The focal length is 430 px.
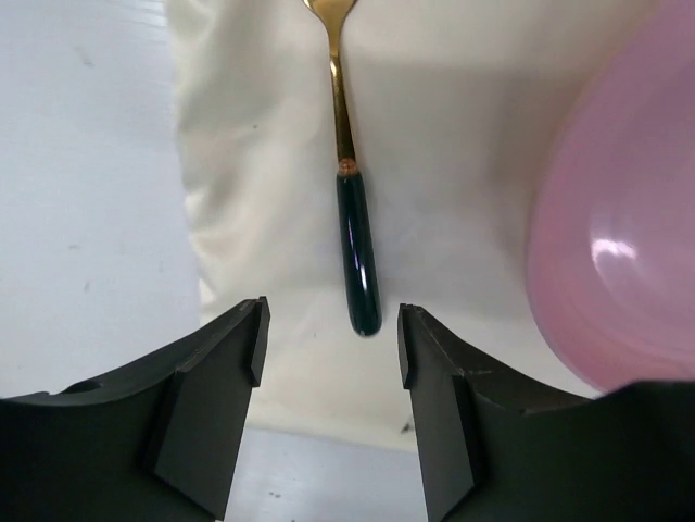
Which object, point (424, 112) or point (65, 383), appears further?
point (65, 383)

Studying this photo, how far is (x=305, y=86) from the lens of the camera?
6.04 inches

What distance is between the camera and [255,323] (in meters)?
0.144

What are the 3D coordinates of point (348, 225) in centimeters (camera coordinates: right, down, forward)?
(0.0, -1.6, 17.6)

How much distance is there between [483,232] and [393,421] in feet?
0.397

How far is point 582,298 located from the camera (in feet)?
0.604

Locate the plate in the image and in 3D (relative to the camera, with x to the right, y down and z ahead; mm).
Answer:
[619,218], at (105, -18, 164)

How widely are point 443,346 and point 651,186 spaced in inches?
4.51

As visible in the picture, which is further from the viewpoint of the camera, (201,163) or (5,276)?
(5,276)

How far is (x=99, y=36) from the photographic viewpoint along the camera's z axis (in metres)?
0.156

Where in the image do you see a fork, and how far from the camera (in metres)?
(356, 256), 0.183 metres

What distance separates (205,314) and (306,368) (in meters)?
0.061

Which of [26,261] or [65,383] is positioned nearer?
[26,261]

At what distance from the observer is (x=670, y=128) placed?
0.474 feet

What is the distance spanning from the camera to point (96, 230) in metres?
0.207

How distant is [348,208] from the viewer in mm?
172

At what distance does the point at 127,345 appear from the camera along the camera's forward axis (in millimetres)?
252

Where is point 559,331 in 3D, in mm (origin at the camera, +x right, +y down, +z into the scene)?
(97, 30, 195)

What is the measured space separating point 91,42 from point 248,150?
6.9cm
